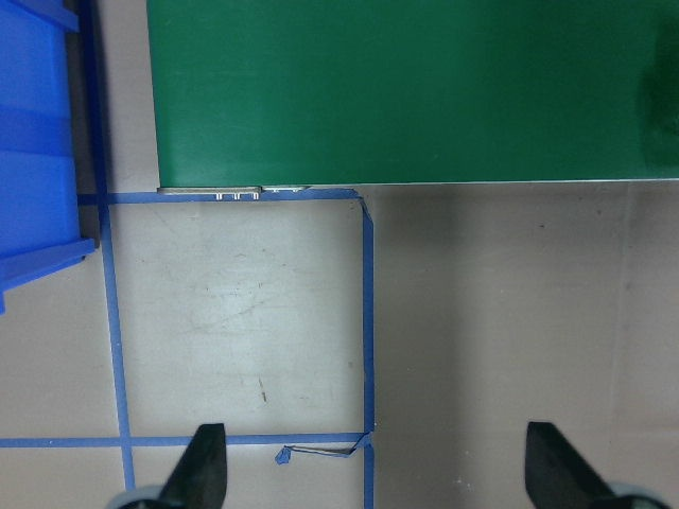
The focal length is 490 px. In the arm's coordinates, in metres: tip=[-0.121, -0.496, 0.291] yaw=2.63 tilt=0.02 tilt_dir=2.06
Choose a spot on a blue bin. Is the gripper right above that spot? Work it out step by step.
Blue bin: pixel (40, 243)
Spot straight below the gripper: (353, 278)
Error right in the image ≈ -0.248 m
Error up in the image ≈ 0.045 m
Image right, in the arm's axes = (cos(yaw), sin(yaw)) = (cos(2.63), sin(2.63)) = (-0.872, 0.490)
Image up, in the arm's axes = (-sin(yaw), cos(yaw)) = (-0.490, -0.872)
Move = error right × image right + error up × image up = -0.248 × (-0.872, 0.490) + 0.045 × (-0.490, -0.872) = (0.194, -0.161) m
New position = tip + move = (-0.121, -0.496) + (0.194, -0.161) = (0.073, -0.657) m
Distance to move = √(0.194² + (-0.161)²) = 0.252 m
Lined up (within 0.02 m)? 0.252 ≥ 0.02, so no
